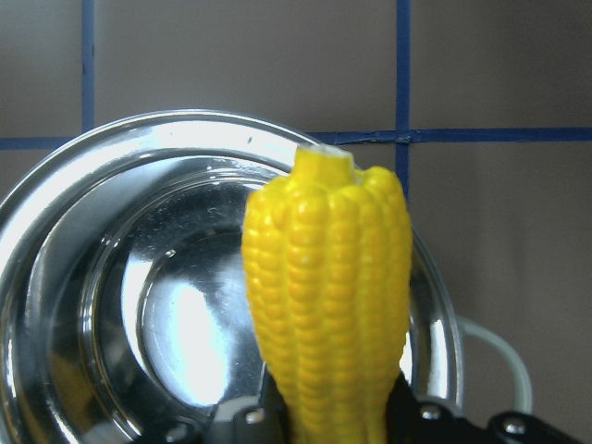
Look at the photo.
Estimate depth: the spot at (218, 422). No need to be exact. approximately 0.11 m
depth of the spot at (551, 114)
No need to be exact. approximately 0.31 m
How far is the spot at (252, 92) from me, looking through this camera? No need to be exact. approximately 0.33 m
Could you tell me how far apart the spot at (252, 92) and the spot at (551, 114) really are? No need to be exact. approximately 0.22 m
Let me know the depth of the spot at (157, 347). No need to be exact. approximately 0.30 m
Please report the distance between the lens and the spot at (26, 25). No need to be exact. approximately 0.34 m
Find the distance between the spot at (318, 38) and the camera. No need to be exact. approximately 0.32 m
